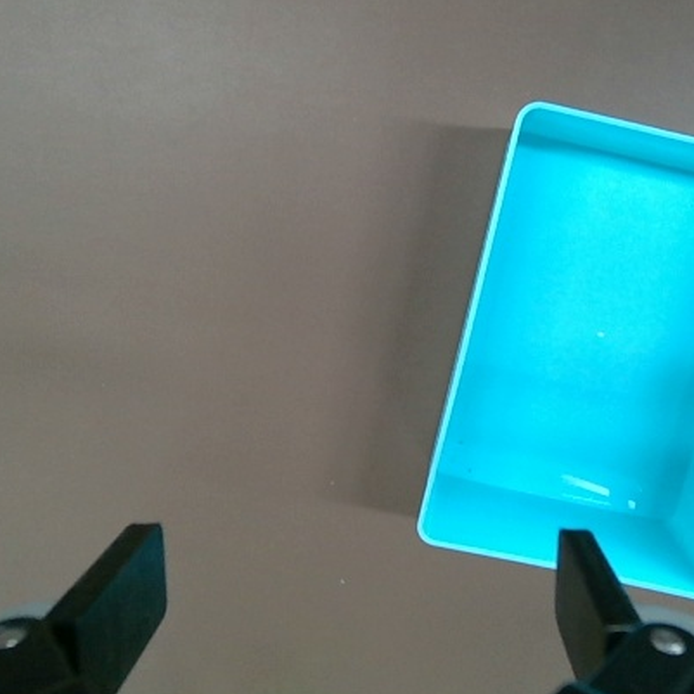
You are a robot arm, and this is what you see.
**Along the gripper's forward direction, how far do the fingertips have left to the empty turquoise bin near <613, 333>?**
15.6 in

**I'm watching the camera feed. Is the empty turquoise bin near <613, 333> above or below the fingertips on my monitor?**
Above

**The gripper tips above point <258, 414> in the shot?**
No

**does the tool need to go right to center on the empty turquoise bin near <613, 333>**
Yes

